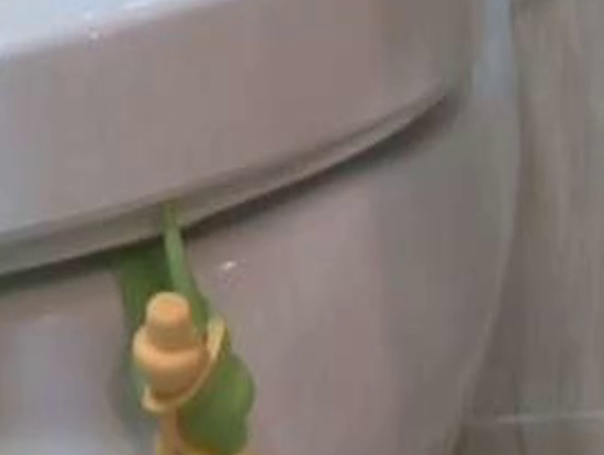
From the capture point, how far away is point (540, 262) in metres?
0.88

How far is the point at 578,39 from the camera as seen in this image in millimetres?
843

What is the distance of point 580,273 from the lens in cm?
88.0

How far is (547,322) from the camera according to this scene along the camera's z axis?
89.4 centimetres

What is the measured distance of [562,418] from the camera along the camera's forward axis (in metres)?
0.91

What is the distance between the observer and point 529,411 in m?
0.92
